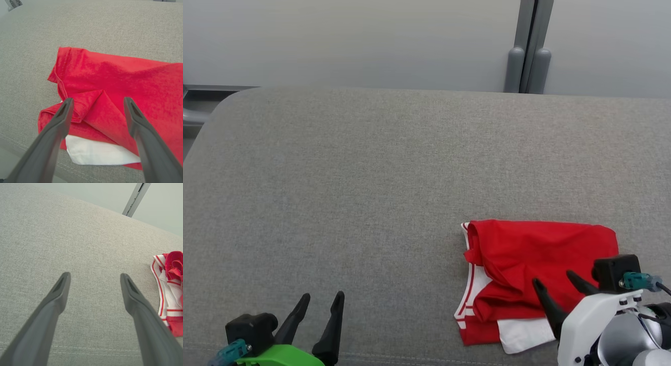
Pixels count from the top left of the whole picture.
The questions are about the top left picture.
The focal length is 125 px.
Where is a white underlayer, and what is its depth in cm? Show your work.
Pixel: (94, 153)
Opposite edges: (67, 148), (135, 162)
Apparent size = √((135 − 67)² + (162 − 148)²) = 69 px
Actual size ≈ 9.9 cm
Distance = focal length × actual size ÷ apparent size = 125 × 9.9 ÷ 69 = 17.9 cm
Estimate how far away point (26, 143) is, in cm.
22.7
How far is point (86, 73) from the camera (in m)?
0.18
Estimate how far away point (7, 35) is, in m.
0.38
